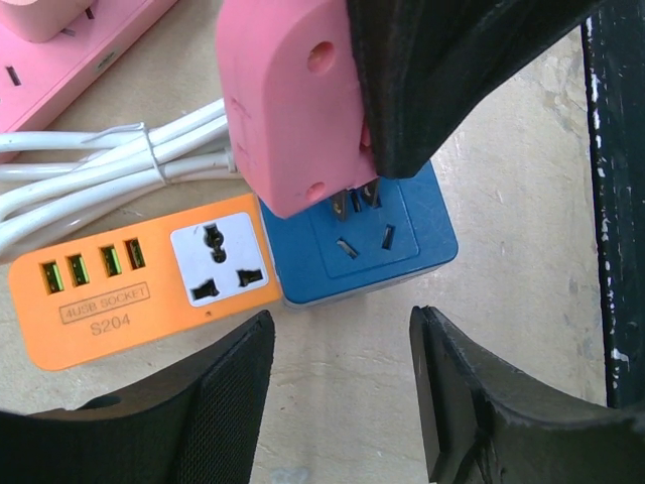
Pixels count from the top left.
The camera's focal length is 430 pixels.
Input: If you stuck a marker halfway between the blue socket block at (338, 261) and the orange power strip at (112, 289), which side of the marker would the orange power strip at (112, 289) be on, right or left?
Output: left
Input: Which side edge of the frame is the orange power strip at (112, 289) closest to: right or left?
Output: left
